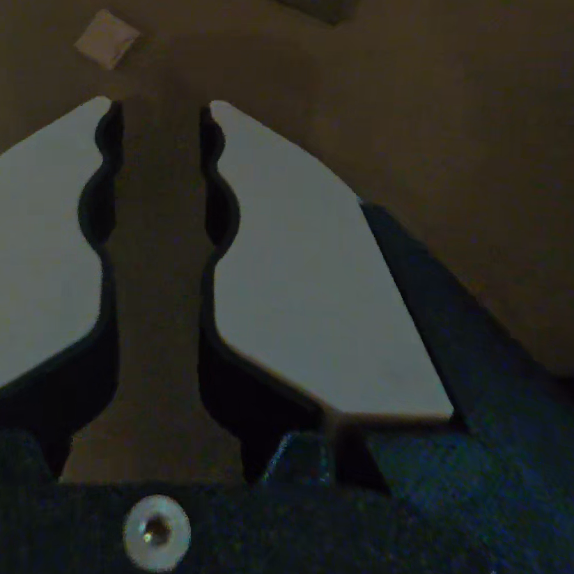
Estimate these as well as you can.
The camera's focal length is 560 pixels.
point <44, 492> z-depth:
2.1 inches
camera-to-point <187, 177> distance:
6.7 inches
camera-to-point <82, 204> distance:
3.4 inches
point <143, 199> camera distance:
6.7 inches
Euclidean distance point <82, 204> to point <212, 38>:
4.2 inches
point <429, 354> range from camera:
3.1 inches
